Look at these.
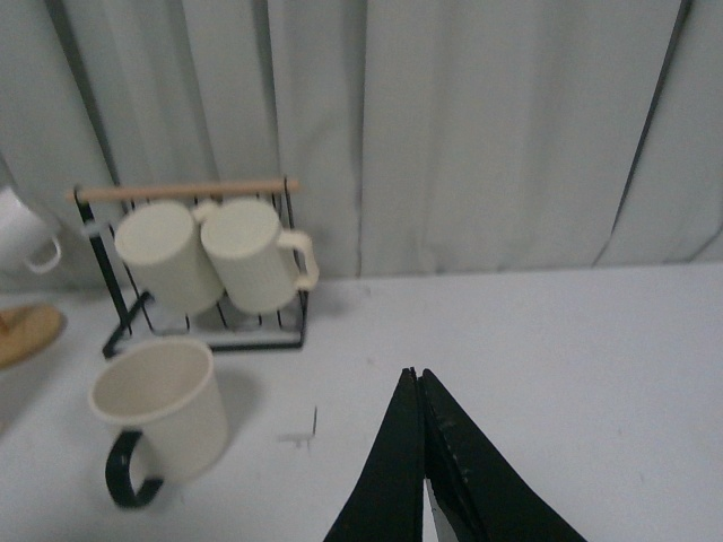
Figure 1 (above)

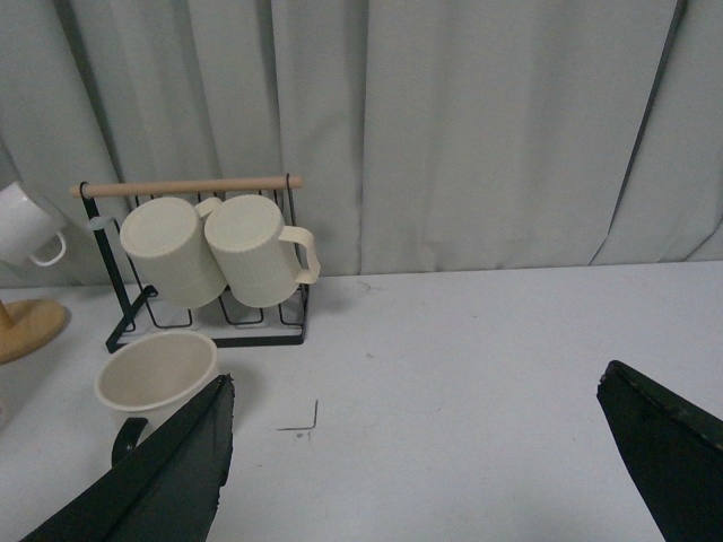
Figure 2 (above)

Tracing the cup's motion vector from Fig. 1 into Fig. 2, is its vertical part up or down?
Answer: up
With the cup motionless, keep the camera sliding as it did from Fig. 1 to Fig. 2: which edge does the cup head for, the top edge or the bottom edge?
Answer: the top edge
